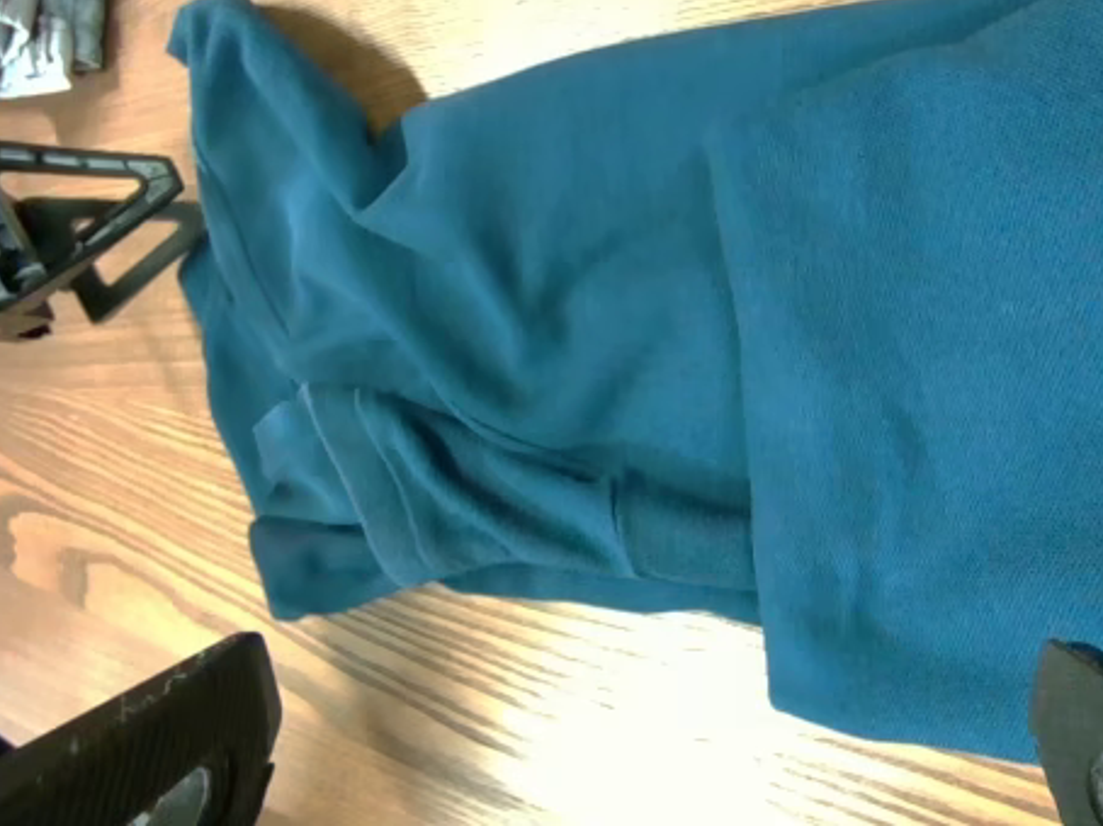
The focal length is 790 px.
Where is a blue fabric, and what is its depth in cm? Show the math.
Pixel: (815, 324)
Endpoints: (767, 20), (779, 705)
Apparent size = √((779 − 767)² + (705 − 20)²) = 685 px
Real size ≈ 20.3 cm
Distance = focal length × real size ÷ apparent size = 790 × 20.3 ÷ 685 = 23.4 cm
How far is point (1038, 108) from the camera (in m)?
0.181
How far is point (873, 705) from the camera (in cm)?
22.0
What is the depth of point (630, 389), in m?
0.268
